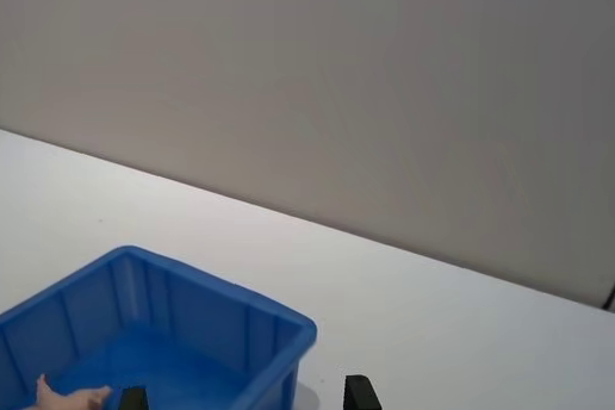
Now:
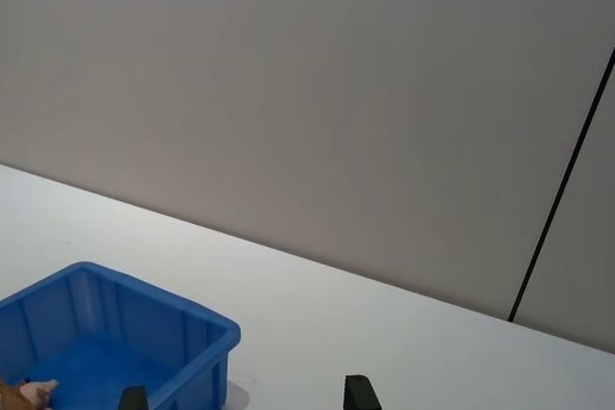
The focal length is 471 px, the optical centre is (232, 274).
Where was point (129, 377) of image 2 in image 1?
[182, 376]
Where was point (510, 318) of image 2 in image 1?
[606, 306]
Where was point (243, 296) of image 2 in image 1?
[299, 281]
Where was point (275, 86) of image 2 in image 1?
[336, 42]
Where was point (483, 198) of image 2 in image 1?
[586, 169]
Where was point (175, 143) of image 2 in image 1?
[217, 110]
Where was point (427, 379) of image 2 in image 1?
[520, 379]
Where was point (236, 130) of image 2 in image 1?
[287, 94]
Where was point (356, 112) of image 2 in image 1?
[434, 70]
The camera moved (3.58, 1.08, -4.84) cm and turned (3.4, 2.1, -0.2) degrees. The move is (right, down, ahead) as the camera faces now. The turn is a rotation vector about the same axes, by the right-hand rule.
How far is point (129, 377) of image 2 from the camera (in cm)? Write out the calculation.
In image 1: (182, 376)
Lens distortion: small
Without the rotation = (182, 376) rotated by (-3.4, -2.1, 0.2) degrees = (163, 406)
Disparity in x = 163 - 129 = 34 px
Pixels from centre = 163 - 232 = -69 px
Depth = (focal length × move right - pixels from centre × move ahead) / disparity = (471 × 3.58 - (-69) × (-4.84)) / 34 = (1686.18 - 333.96) / 34 = 1352.22 / 34 = 39.8 cm
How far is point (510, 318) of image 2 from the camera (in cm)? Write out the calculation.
In image 1: (606, 306)
Lens distortion: small
Without the rotation = (606, 306) rotated by (-3.4, -2.1, 0.2) degrees = (581, 334)
Disparity in x = 581 - 510 = 71 px
Pixels from centre = 581 - 232 = 349 px
Depth = (focal length × move right - pixels from centre × move ahead) / disparity = (471 × 3.58 - 349 × (-4.84)) / 71 = (1686.18 - (-1689.16)) / 71 = 3375.34 / 71 = 47.5 cm
